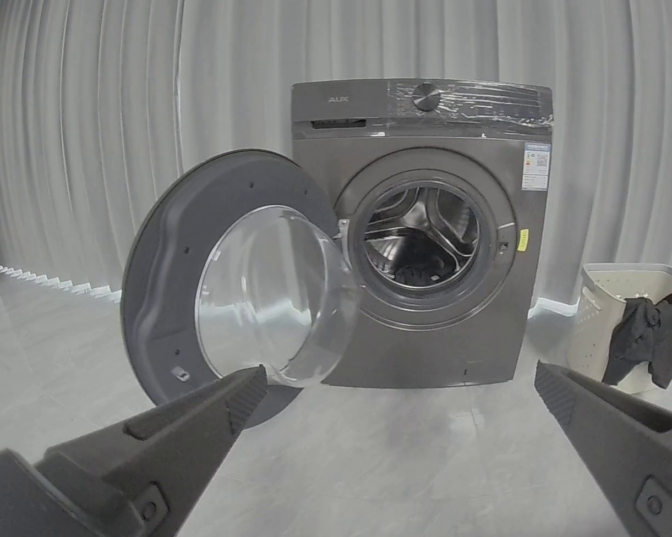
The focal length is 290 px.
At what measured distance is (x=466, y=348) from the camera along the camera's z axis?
730 mm

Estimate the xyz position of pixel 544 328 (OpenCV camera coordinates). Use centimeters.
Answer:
(82.8, 27.3, 96.4)

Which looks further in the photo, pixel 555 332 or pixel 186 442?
pixel 555 332

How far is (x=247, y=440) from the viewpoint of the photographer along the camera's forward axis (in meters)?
0.727

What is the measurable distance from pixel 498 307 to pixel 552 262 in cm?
63.6

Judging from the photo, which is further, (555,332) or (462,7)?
(555,332)

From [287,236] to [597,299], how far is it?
2.615 ft

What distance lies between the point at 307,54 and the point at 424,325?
1.045m

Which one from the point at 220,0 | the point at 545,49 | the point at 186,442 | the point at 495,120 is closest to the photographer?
the point at 186,442

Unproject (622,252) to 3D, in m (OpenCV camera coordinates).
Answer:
(1.231, -0.025, 0.855)

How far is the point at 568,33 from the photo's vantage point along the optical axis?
612mm

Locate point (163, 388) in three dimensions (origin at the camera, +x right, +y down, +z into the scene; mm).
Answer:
(-213, 149, 323)

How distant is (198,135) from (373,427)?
46.65 inches

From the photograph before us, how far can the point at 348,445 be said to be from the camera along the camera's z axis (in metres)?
0.692

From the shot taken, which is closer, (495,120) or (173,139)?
(495,120)

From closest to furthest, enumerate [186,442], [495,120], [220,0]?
[186,442]
[495,120]
[220,0]

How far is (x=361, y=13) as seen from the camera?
0.815 metres

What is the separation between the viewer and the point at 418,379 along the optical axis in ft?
2.641

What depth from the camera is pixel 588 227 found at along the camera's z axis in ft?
2.821

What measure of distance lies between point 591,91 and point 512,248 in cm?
80.8

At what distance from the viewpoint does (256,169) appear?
39.6 centimetres

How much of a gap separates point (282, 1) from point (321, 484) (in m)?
1.467

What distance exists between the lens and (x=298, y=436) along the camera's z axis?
0.735 metres
